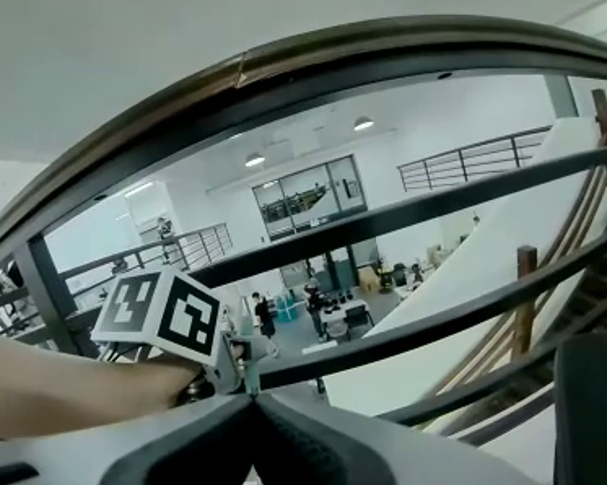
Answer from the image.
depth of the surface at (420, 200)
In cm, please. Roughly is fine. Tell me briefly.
Relative to the camera, the surface at (420, 200) sits at a depth of 31 cm.
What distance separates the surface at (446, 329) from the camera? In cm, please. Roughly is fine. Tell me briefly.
The camera is separated from the surface at (446, 329) by 33 cm.
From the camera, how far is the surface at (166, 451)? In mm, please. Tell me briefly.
The camera is separated from the surface at (166, 451) by 47 mm.
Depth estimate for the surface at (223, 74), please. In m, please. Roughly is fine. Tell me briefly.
Seen from the camera, the surface at (223, 74) lies at a depth of 0.25 m.
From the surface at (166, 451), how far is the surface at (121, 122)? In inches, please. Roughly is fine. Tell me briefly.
The straight-line distance between the surface at (166, 451) and the surface at (121, 122) is 14 in.
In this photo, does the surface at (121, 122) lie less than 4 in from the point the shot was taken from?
No
